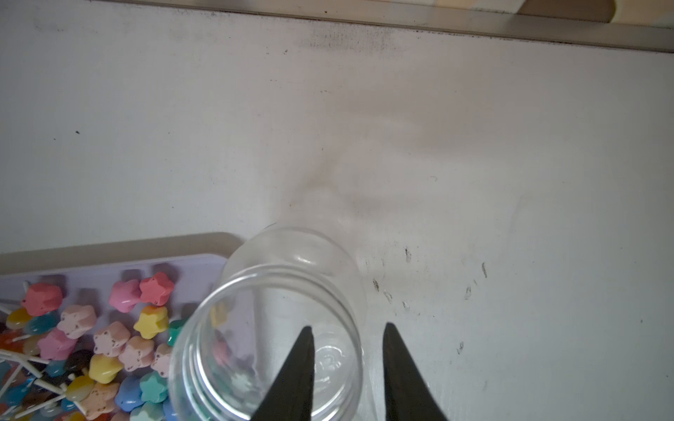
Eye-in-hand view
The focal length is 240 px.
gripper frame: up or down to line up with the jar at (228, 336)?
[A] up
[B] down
B

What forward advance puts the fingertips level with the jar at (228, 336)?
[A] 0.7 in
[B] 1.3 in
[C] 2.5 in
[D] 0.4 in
C

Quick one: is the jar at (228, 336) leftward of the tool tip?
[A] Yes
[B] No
A

